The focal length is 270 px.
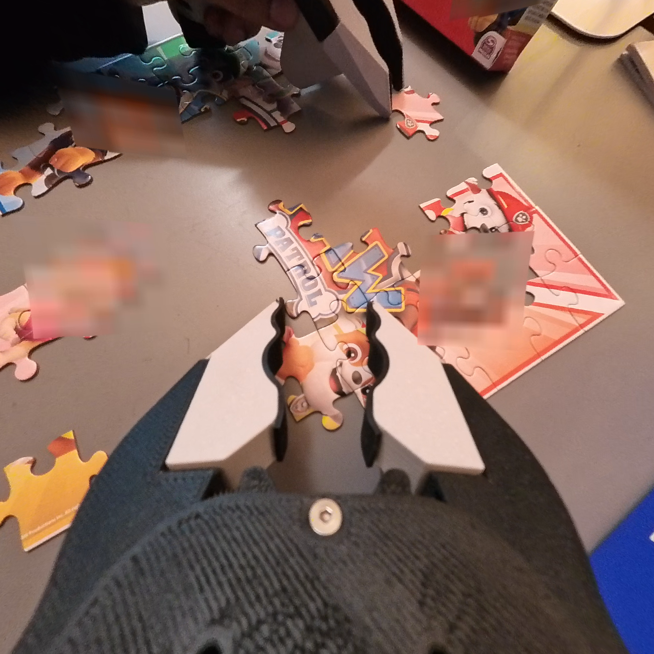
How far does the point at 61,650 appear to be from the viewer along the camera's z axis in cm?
3.7

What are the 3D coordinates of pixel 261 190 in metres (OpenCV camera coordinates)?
(-0.042, -0.088, 0.177)

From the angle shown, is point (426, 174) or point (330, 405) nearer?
point (330, 405)

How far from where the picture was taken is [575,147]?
194 millimetres

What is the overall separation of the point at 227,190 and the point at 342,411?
0.154m

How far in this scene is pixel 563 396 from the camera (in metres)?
0.147

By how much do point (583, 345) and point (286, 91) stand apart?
25.6 centimetres

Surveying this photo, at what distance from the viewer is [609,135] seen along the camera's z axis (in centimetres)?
19.8

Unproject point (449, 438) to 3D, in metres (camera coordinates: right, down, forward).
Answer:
(0.030, 0.028, 0.068)

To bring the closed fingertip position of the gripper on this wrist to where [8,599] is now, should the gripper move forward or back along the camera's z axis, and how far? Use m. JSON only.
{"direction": "back", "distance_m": 0.036}

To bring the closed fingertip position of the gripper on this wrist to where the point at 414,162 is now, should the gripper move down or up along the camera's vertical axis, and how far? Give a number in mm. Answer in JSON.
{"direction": "up", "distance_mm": 97}

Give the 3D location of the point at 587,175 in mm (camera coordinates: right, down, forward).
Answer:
(178, -103, 187)

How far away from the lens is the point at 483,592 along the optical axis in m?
0.041

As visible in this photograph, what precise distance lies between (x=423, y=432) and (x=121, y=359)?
6.07 inches

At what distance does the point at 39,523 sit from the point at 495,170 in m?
0.319

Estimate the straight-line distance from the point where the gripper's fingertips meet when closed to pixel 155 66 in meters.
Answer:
0.224

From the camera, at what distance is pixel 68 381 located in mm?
142

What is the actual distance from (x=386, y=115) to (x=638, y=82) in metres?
0.205

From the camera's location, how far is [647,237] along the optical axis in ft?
0.573

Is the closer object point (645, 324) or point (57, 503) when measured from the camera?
point (57, 503)

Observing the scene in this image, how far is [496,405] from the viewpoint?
0.476 ft

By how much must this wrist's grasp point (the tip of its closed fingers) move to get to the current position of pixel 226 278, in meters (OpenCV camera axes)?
(-0.059, -0.014, 0.007)

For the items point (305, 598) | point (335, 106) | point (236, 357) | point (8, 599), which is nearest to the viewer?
point (305, 598)

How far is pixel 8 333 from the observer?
147mm

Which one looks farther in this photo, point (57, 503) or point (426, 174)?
point (426, 174)

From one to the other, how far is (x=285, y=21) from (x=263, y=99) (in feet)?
0.159

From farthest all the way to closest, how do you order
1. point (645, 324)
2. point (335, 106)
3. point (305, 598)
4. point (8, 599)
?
point (335, 106)
point (645, 324)
point (8, 599)
point (305, 598)
